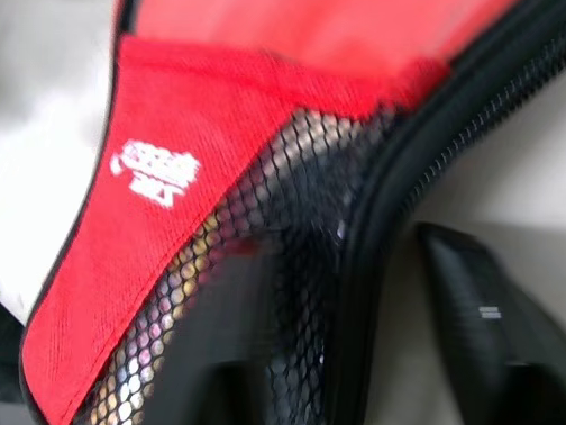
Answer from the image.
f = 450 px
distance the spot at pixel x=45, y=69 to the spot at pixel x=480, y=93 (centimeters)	21.6
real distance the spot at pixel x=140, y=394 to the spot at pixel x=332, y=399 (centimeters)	4.7
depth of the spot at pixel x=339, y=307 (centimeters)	8.6
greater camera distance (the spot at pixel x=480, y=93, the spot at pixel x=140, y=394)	spot at pixel x=140, y=394
